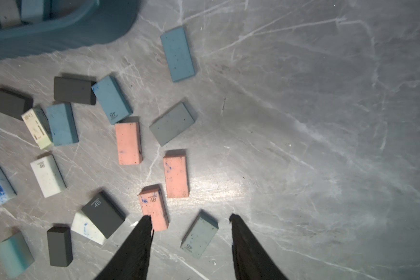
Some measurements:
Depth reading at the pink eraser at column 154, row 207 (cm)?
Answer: around 18.6cm
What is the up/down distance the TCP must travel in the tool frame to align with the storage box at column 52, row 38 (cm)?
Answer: up by 9.2cm
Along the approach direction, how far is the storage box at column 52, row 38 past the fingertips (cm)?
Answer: around 9.3cm
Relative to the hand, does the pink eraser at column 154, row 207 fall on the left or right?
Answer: left
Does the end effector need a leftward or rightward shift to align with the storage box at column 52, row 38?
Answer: left
